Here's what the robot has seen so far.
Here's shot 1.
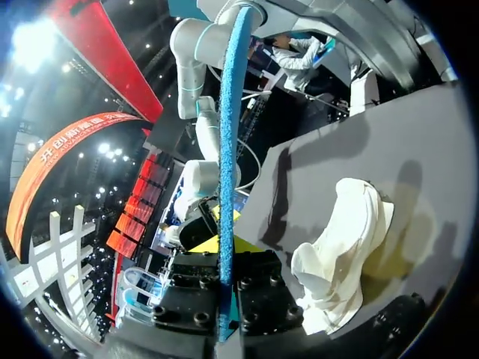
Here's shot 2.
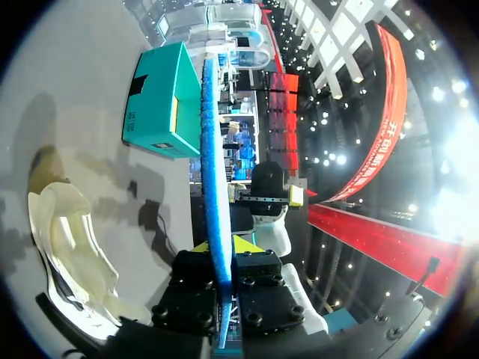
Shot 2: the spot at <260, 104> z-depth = 21 feet
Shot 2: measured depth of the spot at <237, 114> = 21 feet
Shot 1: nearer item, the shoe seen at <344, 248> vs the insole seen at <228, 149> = The insole
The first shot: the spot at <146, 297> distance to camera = 11 feet
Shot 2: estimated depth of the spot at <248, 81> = 20 feet
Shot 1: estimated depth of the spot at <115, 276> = 13 feet
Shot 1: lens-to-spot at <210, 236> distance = 1 foot
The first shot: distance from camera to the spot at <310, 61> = 3 feet
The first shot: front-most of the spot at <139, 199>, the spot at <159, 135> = The spot at <159, 135>
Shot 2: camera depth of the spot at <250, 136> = 22 feet
